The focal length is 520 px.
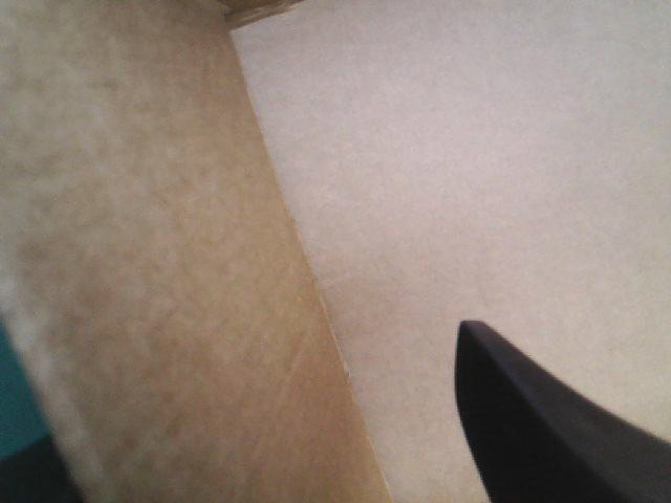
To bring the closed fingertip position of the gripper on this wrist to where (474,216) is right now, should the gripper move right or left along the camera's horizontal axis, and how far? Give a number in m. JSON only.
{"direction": "right", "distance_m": 0.043}

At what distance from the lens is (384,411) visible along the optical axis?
175mm

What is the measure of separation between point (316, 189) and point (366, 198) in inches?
0.63

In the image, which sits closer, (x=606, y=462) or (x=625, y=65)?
(x=606, y=462)

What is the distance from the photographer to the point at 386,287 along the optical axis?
0.546 ft

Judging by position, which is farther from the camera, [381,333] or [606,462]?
[381,333]

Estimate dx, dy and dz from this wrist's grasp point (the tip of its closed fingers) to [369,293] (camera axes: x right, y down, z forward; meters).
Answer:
(0.011, -0.009, 0.047)

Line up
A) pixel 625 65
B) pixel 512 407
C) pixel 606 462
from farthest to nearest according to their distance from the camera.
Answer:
pixel 625 65 > pixel 512 407 > pixel 606 462

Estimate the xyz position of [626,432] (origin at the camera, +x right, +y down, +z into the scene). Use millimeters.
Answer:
(42, 29, 74)

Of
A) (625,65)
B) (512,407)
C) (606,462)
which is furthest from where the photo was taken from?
(625,65)

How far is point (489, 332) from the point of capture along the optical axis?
109 millimetres

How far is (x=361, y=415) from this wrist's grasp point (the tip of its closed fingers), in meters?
0.065

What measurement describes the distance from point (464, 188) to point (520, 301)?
42mm

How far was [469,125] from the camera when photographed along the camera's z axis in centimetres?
15.6

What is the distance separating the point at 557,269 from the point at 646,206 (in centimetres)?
3.3

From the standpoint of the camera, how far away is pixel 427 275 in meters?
0.166

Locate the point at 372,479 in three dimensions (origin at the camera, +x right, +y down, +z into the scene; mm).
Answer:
(13, 82, 168)

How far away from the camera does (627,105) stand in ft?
0.510

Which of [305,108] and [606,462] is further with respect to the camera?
[305,108]

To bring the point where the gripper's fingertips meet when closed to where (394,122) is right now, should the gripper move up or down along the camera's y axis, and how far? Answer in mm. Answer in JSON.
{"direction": "up", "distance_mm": 63}

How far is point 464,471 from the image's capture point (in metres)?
0.180

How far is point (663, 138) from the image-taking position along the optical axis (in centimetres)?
15.8

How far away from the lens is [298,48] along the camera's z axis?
0.151 meters

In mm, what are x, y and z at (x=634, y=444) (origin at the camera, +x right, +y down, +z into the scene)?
(41, 30, 70)

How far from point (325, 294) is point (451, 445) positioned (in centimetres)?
6.9

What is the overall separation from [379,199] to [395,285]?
0.094ft
